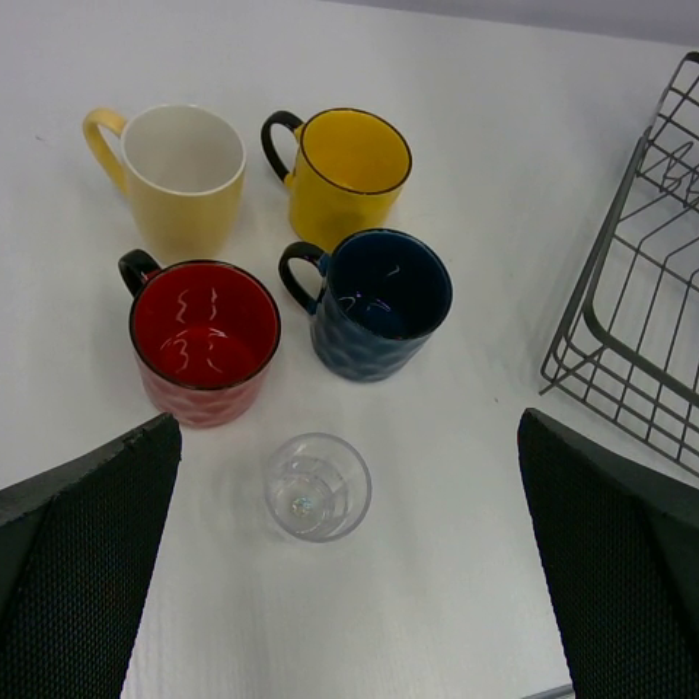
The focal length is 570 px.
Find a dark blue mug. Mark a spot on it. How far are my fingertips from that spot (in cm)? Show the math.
Where the fingertips would meet: pixel (344, 424), depth ~ 14.9 cm
Dark blue mug: pixel (382, 302), depth ~ 46.0 cm
Ahead = object depth - fingertip depth = 46.0 - 14.9 = 31.1 cm
Right of the fingertips ~ 2.7 cm
Down from the fingertips ~ -5.9 cm
Total distance = sqrt(ahead**2 + right**2 + down**2) = sqrt(31.1**2 + 2.7**2 + (-5.9)**2) = 31.8 cm
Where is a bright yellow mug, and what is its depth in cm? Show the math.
Location: (353, 163)
Opposite edges: (289, 186), (405, 143)
Size in the image = sqrt((405 - 289)**2 + (186 - 143)**2) = 124 px
Actual size ~ 9.8 cm
Distance = focal length * actual size / size in the image = 570 * 9.8 / 124 = 45.0 cm
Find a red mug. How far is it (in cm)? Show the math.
Location: (204, 321)
Opposite edges: (193, 261), (221, 424)
Size in the image = sqrt((221 - 193)**2 + (424 - 261)**2) = 165 px
Actual size ~ 10.9 cm
Distance = focal length * actual size / size in the image = 570 * 10.9 / 165 = 37.7 cm
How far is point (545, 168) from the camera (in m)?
0.604
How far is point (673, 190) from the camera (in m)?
0.632
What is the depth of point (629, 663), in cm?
8.8
